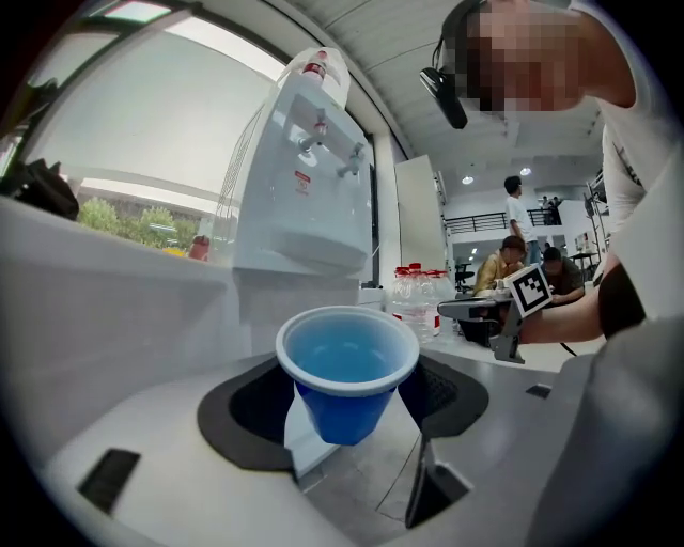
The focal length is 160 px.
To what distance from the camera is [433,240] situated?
136.5 cm

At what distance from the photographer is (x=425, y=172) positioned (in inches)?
55.94

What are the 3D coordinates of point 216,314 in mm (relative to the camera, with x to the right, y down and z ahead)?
(-125, 41, 133)

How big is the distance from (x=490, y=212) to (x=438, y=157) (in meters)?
4.33

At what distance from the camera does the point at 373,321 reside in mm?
87

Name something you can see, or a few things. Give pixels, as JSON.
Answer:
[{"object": "upright blue plastic cup", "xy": [347, 368]}]

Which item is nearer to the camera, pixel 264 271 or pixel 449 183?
pixel 264 271

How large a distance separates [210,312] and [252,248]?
0.08 meters

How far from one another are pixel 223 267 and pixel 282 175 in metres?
0.17

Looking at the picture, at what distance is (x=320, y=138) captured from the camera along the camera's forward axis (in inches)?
9.28

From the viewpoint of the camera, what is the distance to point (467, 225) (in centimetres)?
552.5

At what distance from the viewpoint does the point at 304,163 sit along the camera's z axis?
0.26 metres

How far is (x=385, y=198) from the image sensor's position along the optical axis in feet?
5.58

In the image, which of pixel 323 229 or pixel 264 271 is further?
pixel 323 229

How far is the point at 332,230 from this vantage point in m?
0.31

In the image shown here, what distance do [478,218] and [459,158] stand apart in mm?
4393

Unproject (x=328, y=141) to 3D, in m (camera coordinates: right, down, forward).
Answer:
(-0.033, -0.296, 0.305)

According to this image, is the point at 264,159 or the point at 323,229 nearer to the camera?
the point at 264,159
